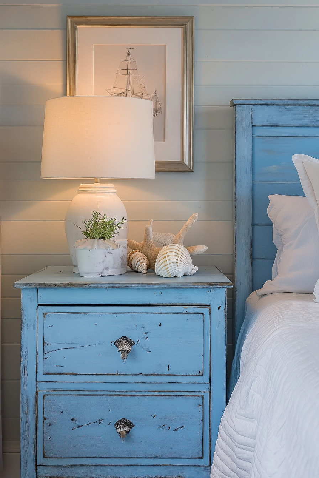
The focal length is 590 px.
**Question:** Is it the case that the spot at [131, 316] is closer to the camera than the spot at [138, 49]?
**Answer:** Yes

**Question:** Which is further into the scene, the white seashell at pixel [174, 262] or the spot at [18, 197]?
**Answer:** spot at [18, 197]

**Question:** For the log: distance between the starfish at pixel [164, 241] and the spot at [19, 14], in m? A rough figure will do.
**Answer:** 0.8

**Question:** how far between the white seashell at pixel [174, 262] and the spot at [138, 49]
Give it in m. A rough figure will do.
**Answer:** 0.7

**Question:** Roughly how far is the spot at [131, 316] from the spot at [18, 197] in the actual scene, in m? A rough figure will do.
**Answer:** 0.6

**Question:** Give me the range from the camera to the starfish at pixel [164, 241]. Give it in m. A rough figure will do.
**Answer:** 1.6

**Question:** the depth at the spot at [19, 14], in m? A rough figure will do.
**Answer:** 1.7

